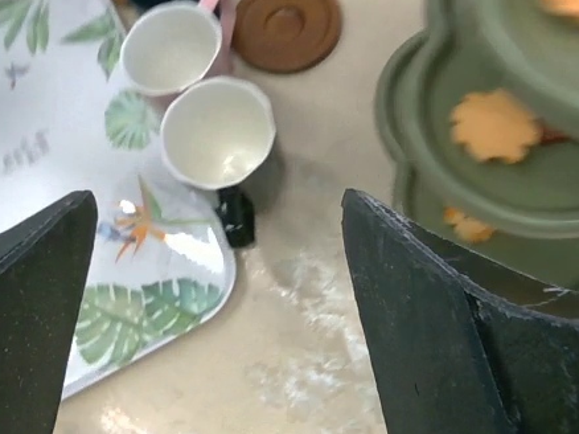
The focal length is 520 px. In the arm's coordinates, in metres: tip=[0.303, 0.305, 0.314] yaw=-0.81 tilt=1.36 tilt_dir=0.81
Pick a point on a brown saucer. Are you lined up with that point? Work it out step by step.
Brown saucer: pixel (287, 29)
Going straight down, the gripper lands at: (317, 333)
Gap right in the image: about -0.003 m
Gap up in the image: about 0.278 m
Image right, in the arm's axes = (cos(yaw), sin(yaw)) = (cos(-0.81), sin(-0.81)) = (0.689, -0.724)
Image up, in the arm's axes = (-sin(yaw), cos(yaw)) = (0.724, 0.689)
Move = gap right * image right + gap up * image up = -0.003 * (0.689, -0.724) + 0.278 * (0.724, 0.689) = (0.199, 0.194) m
New position = tip + move = (0.303, 0.305) + (0.199, 0.194) = (0.502, 0.499) m
Length of the move = sqrt(0.199^2 + 0.194^2) = 0.278 m
Lined up (within 0.02 m)? 0.278 >= 0.02, so no
